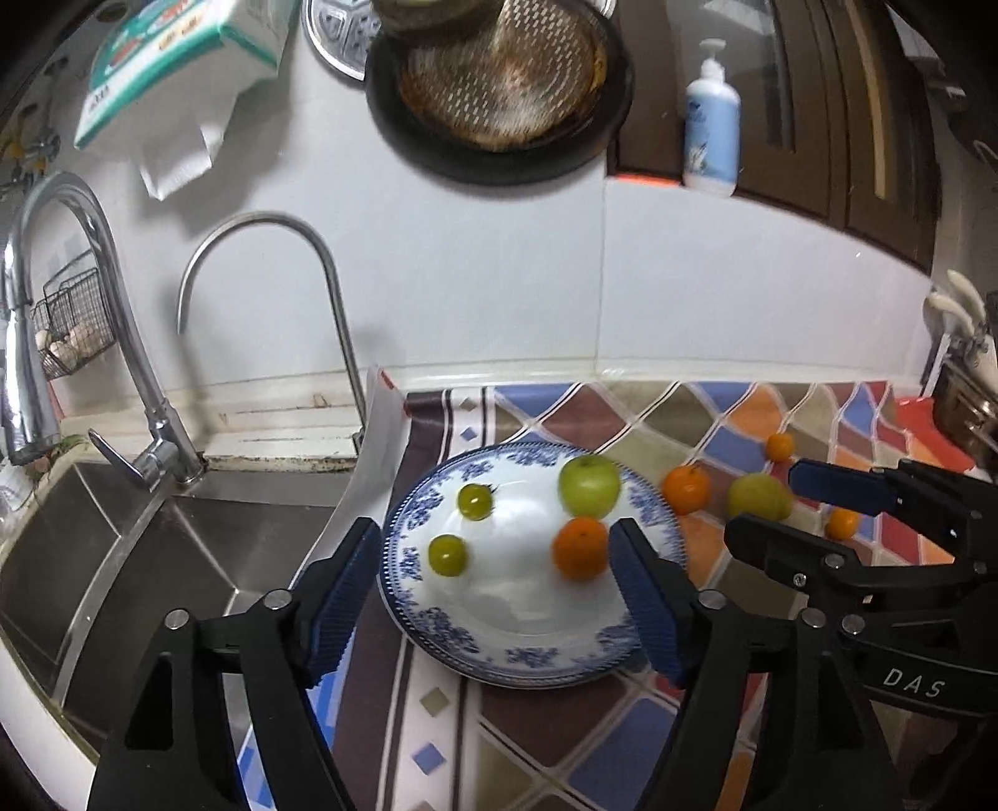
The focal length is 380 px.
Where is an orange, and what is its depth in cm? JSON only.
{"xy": [580, 544], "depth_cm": 23.2}
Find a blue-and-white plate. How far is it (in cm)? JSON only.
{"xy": [511, 623], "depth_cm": 21.7}
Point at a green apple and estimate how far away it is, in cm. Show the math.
Location: (587, 480)
Opposite edges: (558, 486), (620, 486)
Apparent size = 620 - 558 = 62 px
Actual size ≈ 4.6 cm
Distance = focal length × actual size / apparent size = 380 × 4.6 / 62 = 28.2 cm
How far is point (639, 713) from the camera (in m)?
0.16
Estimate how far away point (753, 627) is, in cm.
6.3
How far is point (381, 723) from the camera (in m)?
0.16
